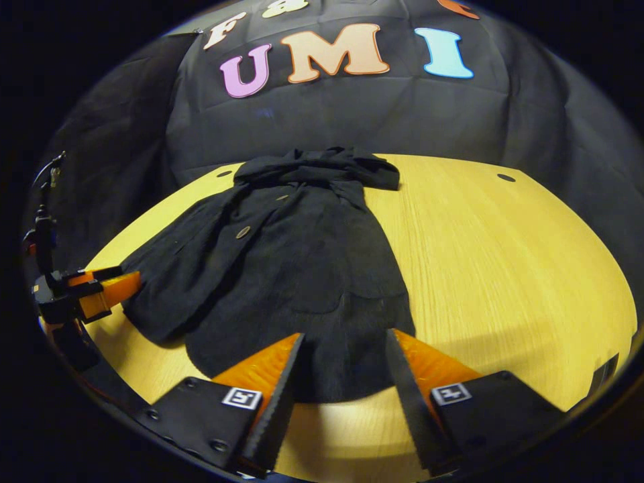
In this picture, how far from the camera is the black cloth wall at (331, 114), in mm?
The black cloth wall at (331, 114) sits about 655 millimeters away.
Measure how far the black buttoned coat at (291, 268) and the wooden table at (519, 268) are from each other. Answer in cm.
They're about 24.3 centimeters apart.
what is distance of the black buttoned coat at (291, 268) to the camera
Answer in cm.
20.9 centimeters.
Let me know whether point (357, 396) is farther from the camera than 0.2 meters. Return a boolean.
False
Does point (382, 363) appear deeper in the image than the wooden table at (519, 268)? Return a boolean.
False
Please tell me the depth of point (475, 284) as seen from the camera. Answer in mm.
Roughly 163 millimeters from the viewpoint.
